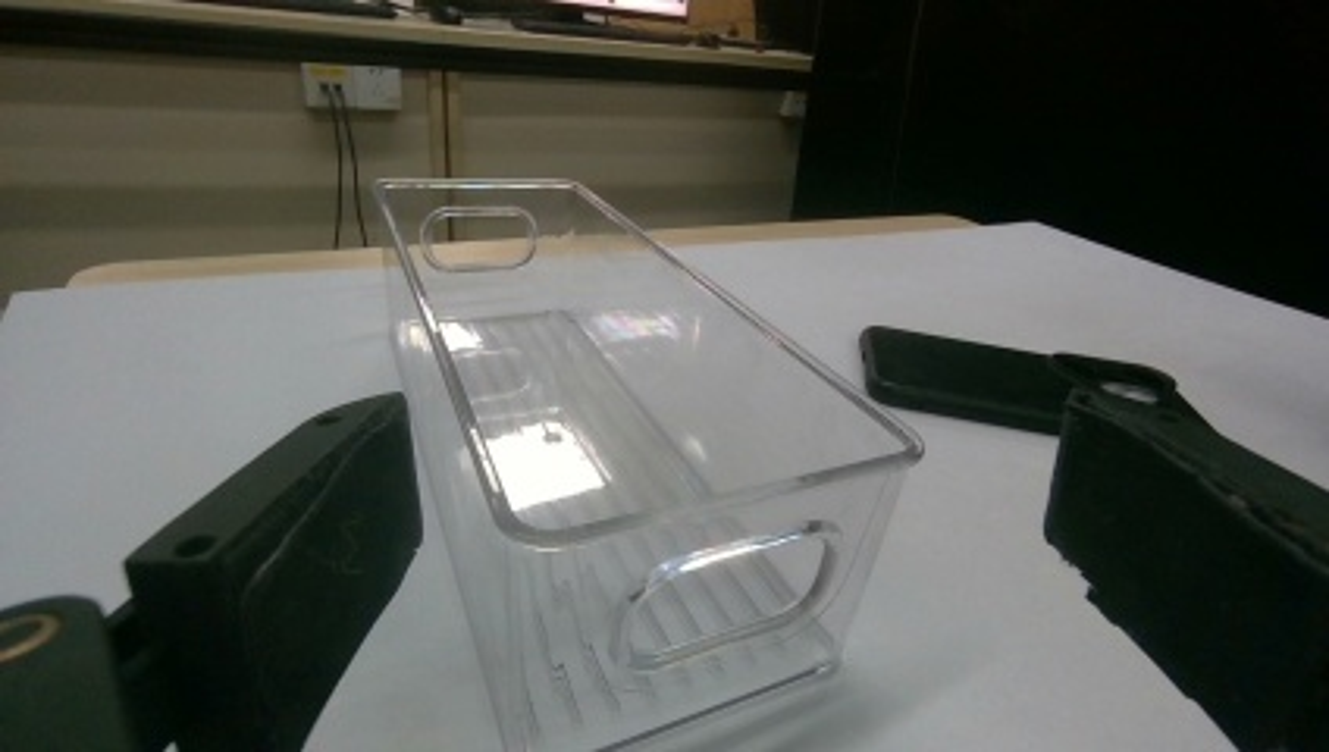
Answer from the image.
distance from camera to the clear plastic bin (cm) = 36.5
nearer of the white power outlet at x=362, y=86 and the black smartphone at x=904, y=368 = black smartphone
